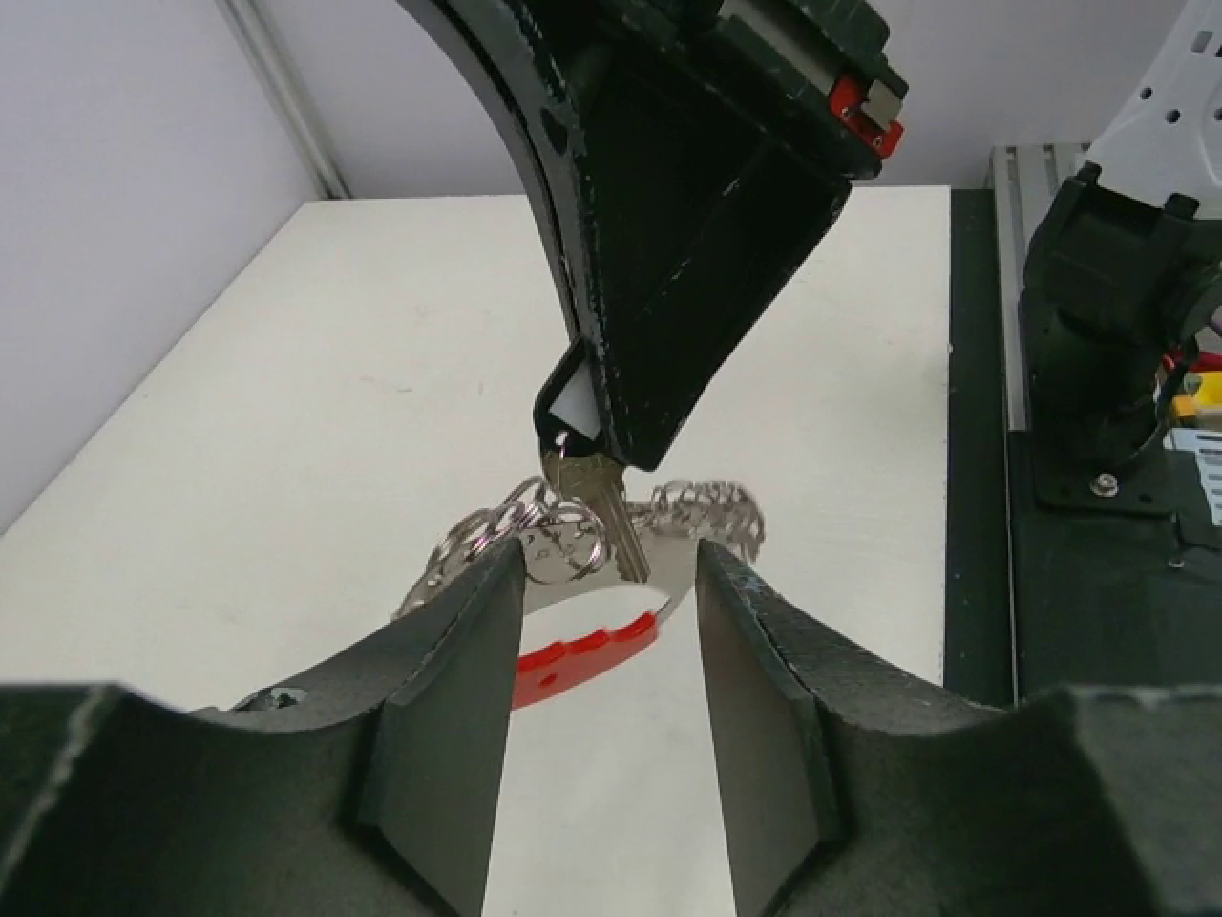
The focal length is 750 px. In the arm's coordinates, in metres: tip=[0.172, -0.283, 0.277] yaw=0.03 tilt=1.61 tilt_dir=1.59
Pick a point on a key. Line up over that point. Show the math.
Key: pixel (589, 495)
Where the gripper would land: (723, 882)
Gap right in the image ≈ -0.008 m
Gap up in the image ≈ 0.032 m
Image right, in the arm's axes = (cos(yaw), sin(yaw)) = (cos(0.03), sin(0.03)) = (1.000, 0.030)
Image up, in the arm's axes = (-sin(yaw), cos(yaw)) = (-0.030, 1.000)
Move = gap right × image right + gap up × image up = -0.008 × (1.000, 0.030) + 0.032 × (-0.030, 1.000) = (-0.009, 0.032) m
Target = tip + move = (0.172, -0.283) + (-0.009, 0.032) = (0.163, -0.251) m
Distance to move = √((-0.009)² + 0.032²) = 0.033 m
Lined up to begin with (within 0.02 m)? 0.033 ≥ 0.02, so no
